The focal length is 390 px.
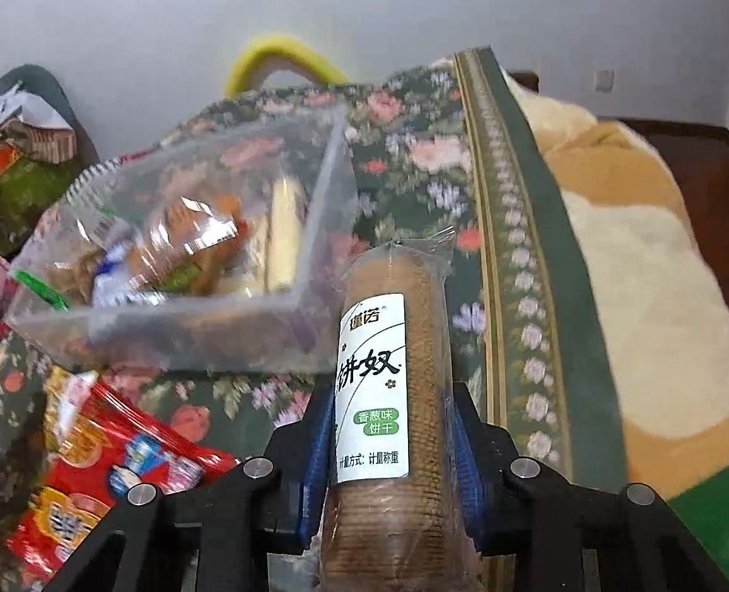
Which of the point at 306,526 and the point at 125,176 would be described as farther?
the point at 125,176

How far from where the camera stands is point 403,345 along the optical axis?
111 mm

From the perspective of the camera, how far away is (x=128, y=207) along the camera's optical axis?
316mm

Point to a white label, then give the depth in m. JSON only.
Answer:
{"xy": [392, 388], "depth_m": 0.102}

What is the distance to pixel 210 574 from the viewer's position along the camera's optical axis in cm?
4.9

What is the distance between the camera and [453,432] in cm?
9.9

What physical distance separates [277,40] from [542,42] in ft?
3.11

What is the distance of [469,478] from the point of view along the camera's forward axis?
0.253ft

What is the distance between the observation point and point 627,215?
224mm

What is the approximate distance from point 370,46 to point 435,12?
0.26 metres

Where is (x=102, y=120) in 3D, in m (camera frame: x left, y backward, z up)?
(1.110, -1.243, 0.735)

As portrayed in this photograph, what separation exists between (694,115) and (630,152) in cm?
181.5

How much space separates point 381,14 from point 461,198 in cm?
117.8

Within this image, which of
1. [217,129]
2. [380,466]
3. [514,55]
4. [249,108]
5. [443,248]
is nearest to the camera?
[380,466]

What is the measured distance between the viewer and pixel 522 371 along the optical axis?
17.0 centimetres

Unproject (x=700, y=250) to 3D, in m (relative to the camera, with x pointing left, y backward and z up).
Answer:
(-1.054, -0.884, 0.150)

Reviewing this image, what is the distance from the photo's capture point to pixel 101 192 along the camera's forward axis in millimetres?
295

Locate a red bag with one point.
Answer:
[108,476]

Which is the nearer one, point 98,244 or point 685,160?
point 98,244
